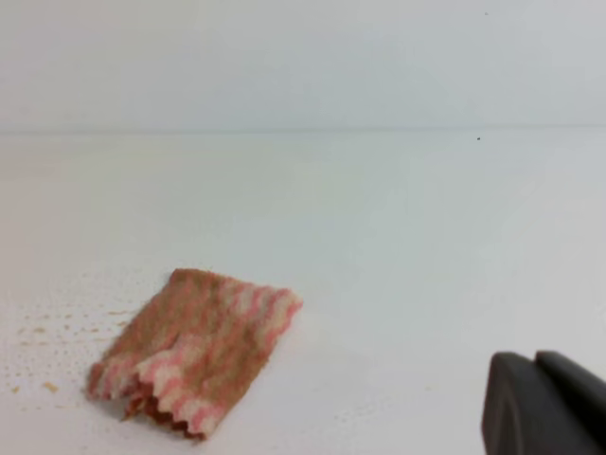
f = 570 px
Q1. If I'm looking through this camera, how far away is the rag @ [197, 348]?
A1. 0.368 m

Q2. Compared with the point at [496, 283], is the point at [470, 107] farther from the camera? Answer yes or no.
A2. yes

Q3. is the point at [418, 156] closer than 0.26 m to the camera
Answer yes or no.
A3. no

